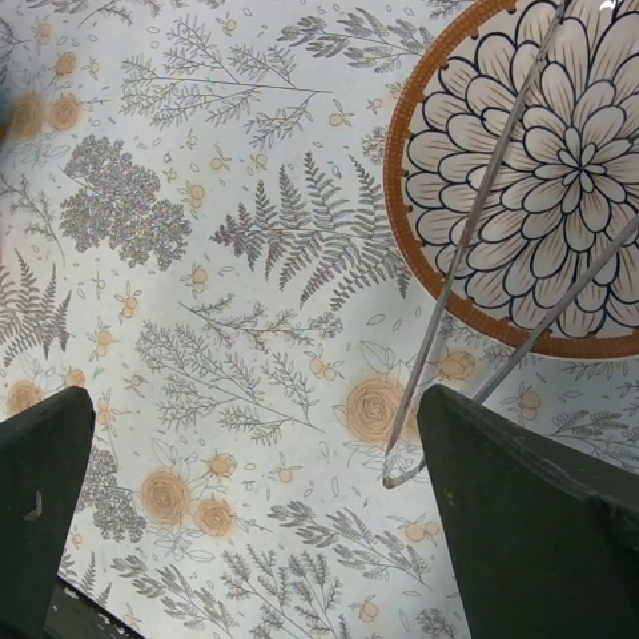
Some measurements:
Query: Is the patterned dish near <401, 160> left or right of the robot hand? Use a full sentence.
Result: Compared with the jaws, the patterned dish near <401, 160> is off to the right.
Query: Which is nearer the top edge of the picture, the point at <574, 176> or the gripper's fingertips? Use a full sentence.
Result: The point at <574, 176> is nearer the top of the picture than the gripper's fingertips.
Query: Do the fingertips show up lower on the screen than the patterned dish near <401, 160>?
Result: Yes.
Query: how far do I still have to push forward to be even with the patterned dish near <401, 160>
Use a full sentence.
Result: The remaining forward travel before the fingers are even with the patterned dish near <401, 160> is 0.199 m.
